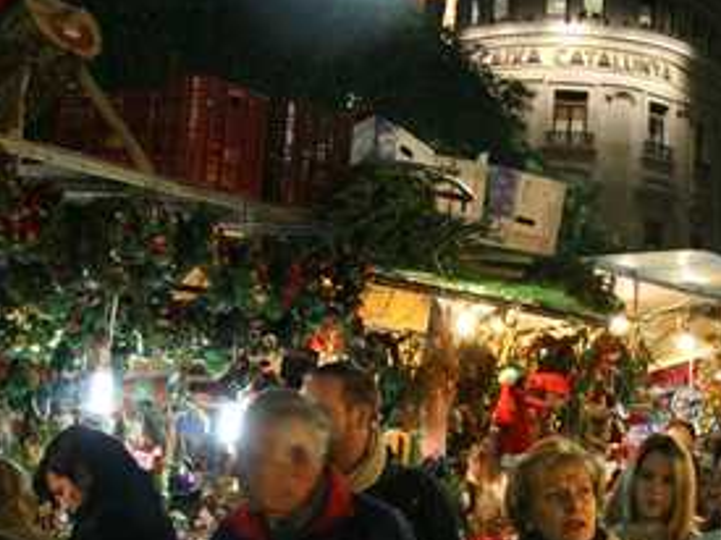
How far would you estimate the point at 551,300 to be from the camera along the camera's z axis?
30.0 feet

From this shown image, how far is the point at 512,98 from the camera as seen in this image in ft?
79.7

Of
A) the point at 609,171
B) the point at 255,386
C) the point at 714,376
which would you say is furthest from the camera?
the point at 609,171

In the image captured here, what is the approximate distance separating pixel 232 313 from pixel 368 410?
2.91 meters

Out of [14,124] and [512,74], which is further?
[512,74]

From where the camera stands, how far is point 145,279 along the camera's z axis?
6845 millimetres

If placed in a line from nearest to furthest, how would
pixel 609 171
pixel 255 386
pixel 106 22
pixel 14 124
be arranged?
pixel 14 124
pixel 255 386
pixel 106 22
pixel 609 171

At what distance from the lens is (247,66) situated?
17672 mm

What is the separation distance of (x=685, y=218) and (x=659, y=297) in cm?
3764

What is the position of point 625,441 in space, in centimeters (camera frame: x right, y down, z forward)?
(208, 134, 1125)

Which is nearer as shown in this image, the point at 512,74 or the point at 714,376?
the point at 714,376

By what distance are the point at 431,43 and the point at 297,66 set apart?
332cm

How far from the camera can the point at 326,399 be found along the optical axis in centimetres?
465

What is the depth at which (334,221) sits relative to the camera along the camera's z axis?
297 inches

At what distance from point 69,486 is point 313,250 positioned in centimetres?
280

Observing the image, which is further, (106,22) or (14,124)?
(106,22)

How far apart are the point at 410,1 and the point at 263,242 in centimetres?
1550

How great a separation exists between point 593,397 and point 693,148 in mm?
40447

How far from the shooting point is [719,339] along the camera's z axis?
41.4ft

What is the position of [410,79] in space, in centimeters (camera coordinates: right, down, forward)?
(69, -254, 2003)

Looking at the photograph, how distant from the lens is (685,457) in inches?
203

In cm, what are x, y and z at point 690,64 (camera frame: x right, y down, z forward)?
(1090, -676, 4819)

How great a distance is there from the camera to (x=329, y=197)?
24.8ft
